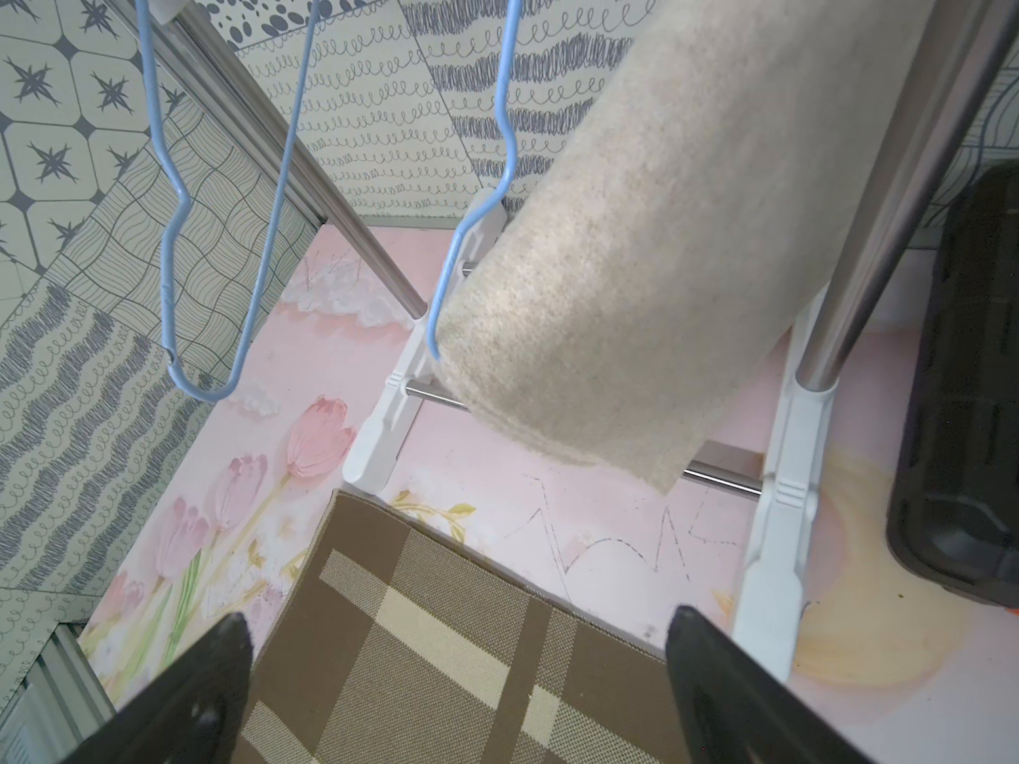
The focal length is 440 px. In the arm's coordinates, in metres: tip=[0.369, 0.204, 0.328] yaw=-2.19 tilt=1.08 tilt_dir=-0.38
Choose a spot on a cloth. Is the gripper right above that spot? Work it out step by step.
Cloth: at (667, 249)
Where the gripper would land: (619, 675)
Gap right in the picture ≈ 0.070 m
Gap up in the picture ≈ 0.125 m
Picture right, in the arm's axes = (cos(yaw), sin(yaw)) = (cos(-2.19), sin(-2.19)) = (-0.580, -0.814)
Picture up, in the arm's axes = (-sin(yaw), cos(yaw)) = (0.814, -0.580)
Move = gap right * picture right + gap up * picture up = 0.070 * (-0.580, -0.814) + 0.125 * (0.814, -0.580) = (0.061, -0.129) m
New position = tip + move = (0.369, 0.204) + (0.061, -0.129) = (0.430, 0.075) m
Length of the move = sqrt(0.061^2 + (-0.129)^2) = 0.143 m
Lined up (within 0.02 m)? 0.143 >= 0.02, so no
